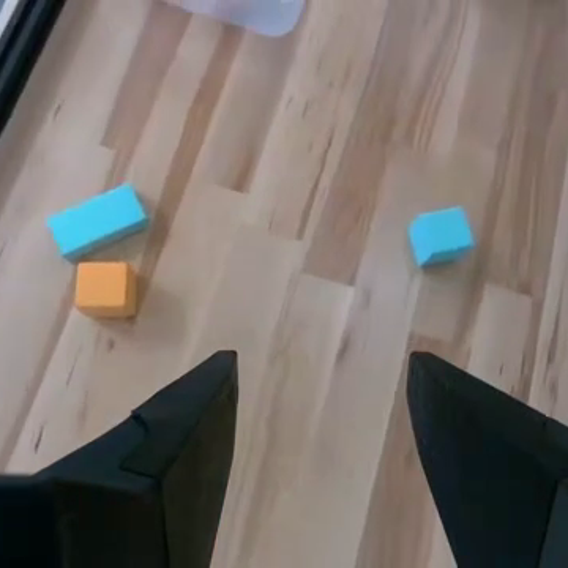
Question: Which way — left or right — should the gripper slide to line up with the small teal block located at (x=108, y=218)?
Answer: left

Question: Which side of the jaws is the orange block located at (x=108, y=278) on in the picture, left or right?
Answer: left

